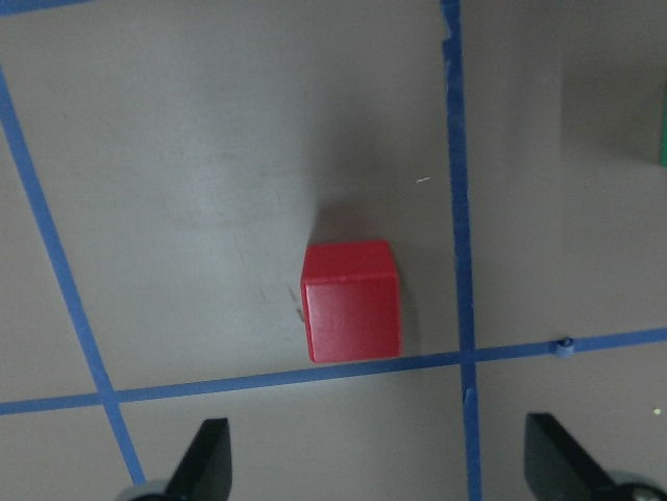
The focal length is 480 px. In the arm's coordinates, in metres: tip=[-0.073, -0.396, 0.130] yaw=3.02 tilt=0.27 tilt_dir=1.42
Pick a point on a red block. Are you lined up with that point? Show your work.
Red block: at (350, 297)
Going straight down, the gripper lands at: (361, 297)
Error right in the image ≈ -0.006 m
Error up in the image ≈ -0.001 m
Image right, in the arm's axes = (cos(yaw), sin(yaw)) = (cos(3.02), sin(3.02)) = (-0.993, 0.121)
Image up, in the arm's axes = (-sin(yaw), cos(yaw)) = (-0.121, -0.993)
Move = error right × image right + error up × image up = -0.006 × (-0.993, 0.121) + (-0.001) × (-0.121, -0.993) = (0.006, 0.000) m
Goal = tip + move = (-0.073, -0.396) + (0.006, 0.000) = (-0.067, -0.396) m
Distance to move = √(0.006² + 0.000²) = 0.006 m
Lined up (within 0.02 m)? 0.006 < 0.02, so yes
